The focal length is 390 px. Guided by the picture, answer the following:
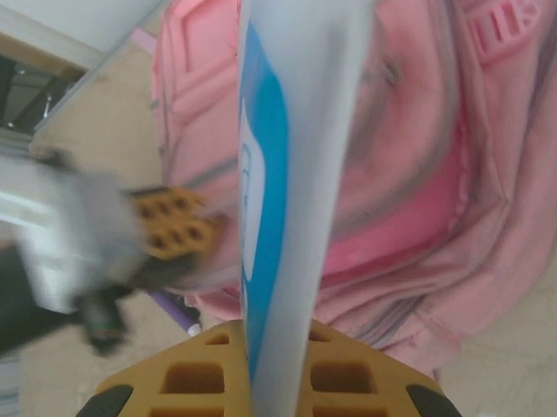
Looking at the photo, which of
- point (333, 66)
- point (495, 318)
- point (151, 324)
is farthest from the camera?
point (151, 324)

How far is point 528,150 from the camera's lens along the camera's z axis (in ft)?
0.875

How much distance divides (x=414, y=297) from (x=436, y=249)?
0.041 meters

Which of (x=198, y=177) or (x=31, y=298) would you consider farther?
(x=198, y=177)

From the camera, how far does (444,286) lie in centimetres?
28.4

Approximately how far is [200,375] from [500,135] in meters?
0.270

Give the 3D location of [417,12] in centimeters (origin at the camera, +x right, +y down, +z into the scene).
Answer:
(9.3, -13.1, 25.6)

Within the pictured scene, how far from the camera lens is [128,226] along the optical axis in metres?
0.150

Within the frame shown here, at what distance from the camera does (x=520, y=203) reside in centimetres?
26.7

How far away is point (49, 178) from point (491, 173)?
0.873 feet

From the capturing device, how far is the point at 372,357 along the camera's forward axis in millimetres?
73

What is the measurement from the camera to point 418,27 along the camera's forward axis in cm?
25.5

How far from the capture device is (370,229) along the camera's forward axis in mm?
281

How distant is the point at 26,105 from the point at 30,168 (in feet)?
9.599

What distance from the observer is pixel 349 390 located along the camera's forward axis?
0.074 m

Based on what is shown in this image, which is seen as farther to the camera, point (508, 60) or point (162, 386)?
point (508, 60)

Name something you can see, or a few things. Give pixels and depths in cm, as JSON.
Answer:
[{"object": "pencil case", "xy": [284, 161], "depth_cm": 5.3}]

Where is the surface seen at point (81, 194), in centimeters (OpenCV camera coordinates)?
(-7.3, -0.5, 14.1)
